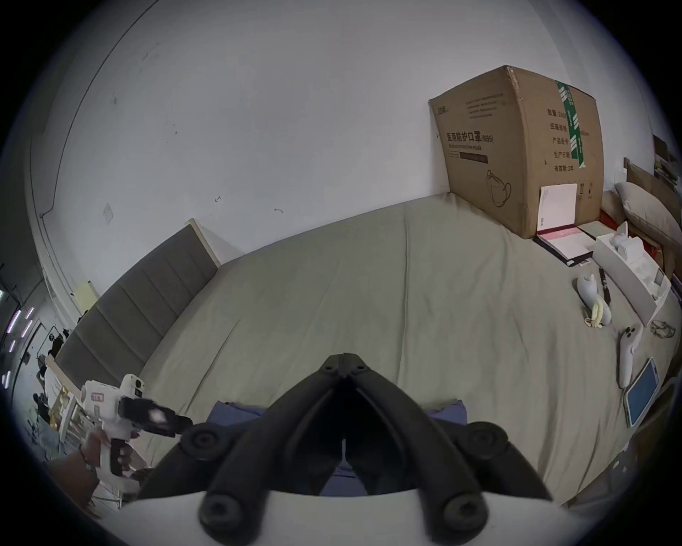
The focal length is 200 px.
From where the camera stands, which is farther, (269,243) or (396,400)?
(269,243)

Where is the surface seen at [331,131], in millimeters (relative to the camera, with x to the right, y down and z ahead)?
(-47, -685, 821)

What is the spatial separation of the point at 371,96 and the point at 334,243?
74.1cm

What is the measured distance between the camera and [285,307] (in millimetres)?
560

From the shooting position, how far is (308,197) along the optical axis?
1012 millimetres

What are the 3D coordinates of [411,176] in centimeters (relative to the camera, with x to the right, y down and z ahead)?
(36.3, -50.0, 92.1)

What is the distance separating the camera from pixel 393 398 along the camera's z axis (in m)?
0.067

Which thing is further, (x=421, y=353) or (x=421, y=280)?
(x=421, y=280)

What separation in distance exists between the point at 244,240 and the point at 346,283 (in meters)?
0.901

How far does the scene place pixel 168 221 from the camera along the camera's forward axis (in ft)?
3.550

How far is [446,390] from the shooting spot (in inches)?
9.49

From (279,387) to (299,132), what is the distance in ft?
3.400

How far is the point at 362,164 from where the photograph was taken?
2.979ft

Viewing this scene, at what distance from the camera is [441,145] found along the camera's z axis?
81.5 cm

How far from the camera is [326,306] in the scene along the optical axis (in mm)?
500

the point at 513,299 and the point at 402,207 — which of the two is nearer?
the point at 513,299

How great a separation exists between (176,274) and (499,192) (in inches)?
59.41

